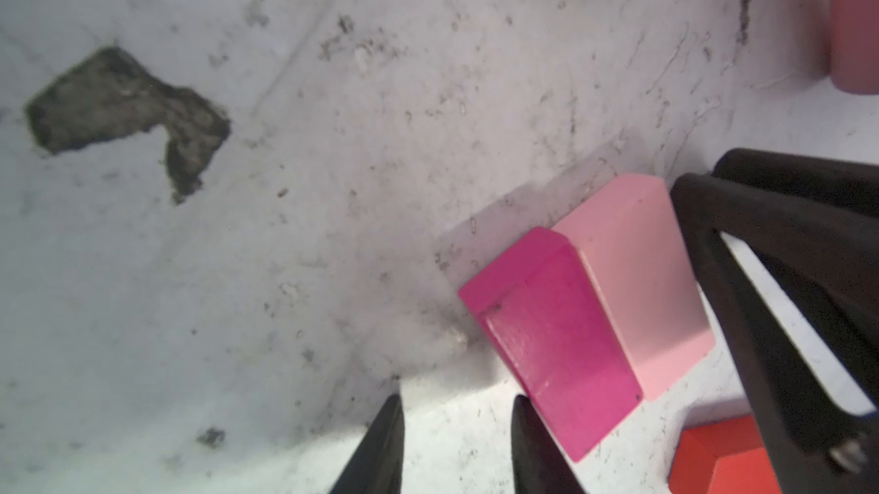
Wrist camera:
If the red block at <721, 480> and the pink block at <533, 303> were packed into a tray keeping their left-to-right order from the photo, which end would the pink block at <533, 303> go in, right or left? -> Left
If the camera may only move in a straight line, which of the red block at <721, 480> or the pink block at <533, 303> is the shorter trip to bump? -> The pink block
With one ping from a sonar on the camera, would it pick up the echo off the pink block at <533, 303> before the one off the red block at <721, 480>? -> Yes
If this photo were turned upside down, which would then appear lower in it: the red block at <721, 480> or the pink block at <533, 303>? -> The pink block
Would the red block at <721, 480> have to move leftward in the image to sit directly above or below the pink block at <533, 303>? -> Yes
